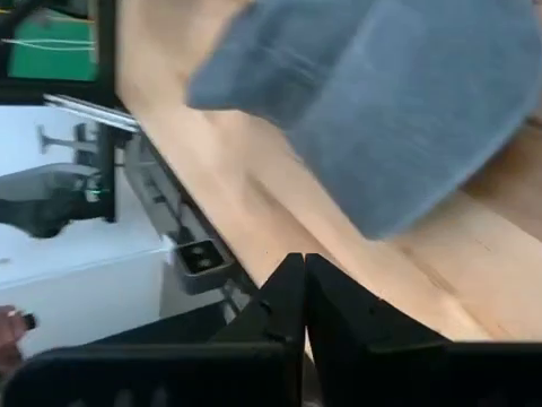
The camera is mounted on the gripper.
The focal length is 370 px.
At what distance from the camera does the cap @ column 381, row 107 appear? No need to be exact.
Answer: 15 cm
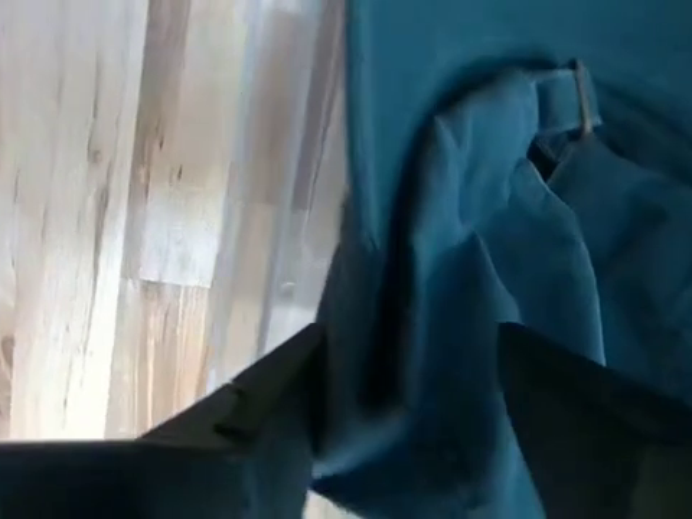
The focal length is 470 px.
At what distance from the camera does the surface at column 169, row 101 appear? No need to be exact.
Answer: 22 cm
